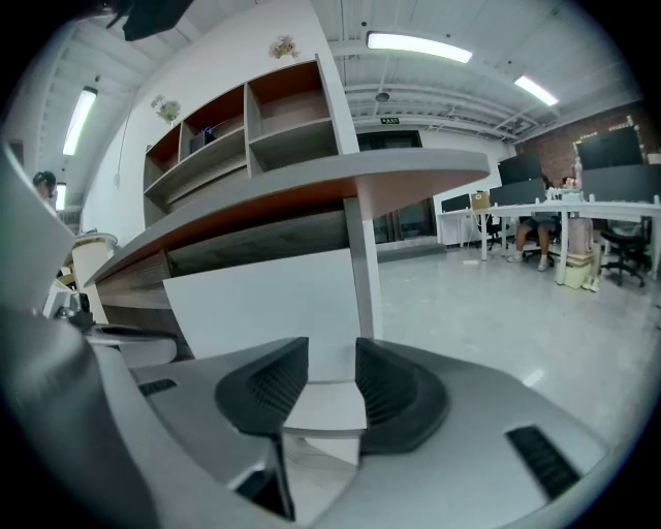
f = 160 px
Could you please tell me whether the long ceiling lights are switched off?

No, the long ceiling lights are switched on.

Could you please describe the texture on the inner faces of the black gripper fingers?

The inner faces of the black fingers have a ridged, grid-like texture.

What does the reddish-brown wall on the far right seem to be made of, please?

Brick

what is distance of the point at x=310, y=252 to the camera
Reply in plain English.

Close to 0.132m.

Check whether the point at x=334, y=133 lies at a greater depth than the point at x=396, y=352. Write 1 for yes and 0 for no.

1

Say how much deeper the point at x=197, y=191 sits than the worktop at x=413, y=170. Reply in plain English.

Looks like 0.458m.

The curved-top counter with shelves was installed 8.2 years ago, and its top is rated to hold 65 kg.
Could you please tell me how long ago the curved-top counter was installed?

The curved-top counter was installed 8.2 years ago.

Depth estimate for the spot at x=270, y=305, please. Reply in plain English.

The depth is 0.122m.

